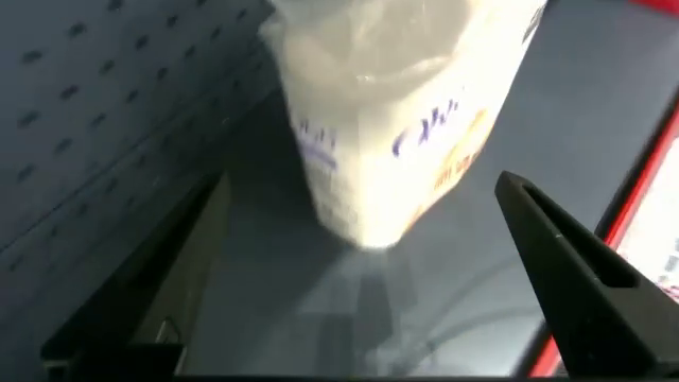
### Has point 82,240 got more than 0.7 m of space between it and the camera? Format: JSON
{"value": false}

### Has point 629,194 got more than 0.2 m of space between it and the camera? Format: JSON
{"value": true}

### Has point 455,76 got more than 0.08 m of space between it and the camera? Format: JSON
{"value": true}

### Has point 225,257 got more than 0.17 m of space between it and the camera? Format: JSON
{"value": true}

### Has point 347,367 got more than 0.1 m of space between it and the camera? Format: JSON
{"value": true}

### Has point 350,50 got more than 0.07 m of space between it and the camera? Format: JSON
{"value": true}

